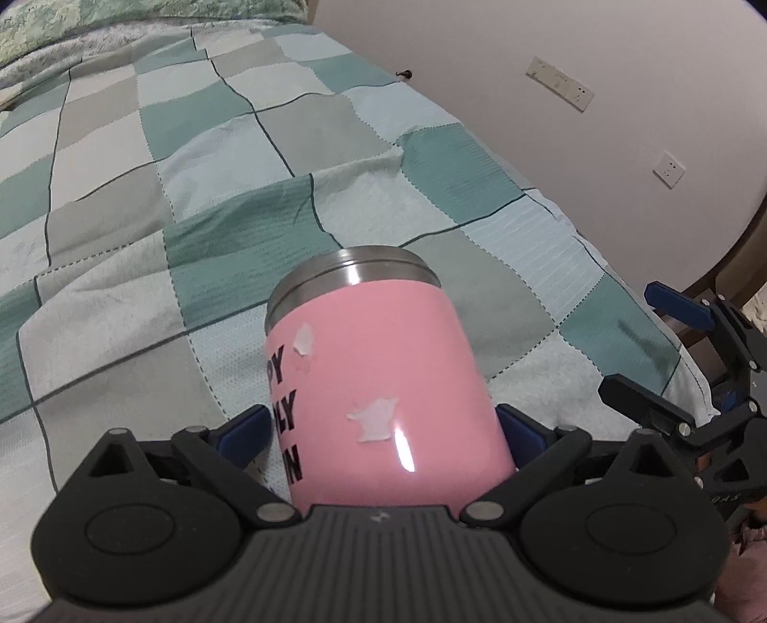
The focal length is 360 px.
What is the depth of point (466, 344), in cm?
12.7
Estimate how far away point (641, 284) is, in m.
1.03
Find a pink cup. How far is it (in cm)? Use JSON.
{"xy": [384, 414], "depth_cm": 9.7}
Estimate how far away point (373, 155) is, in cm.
26.8
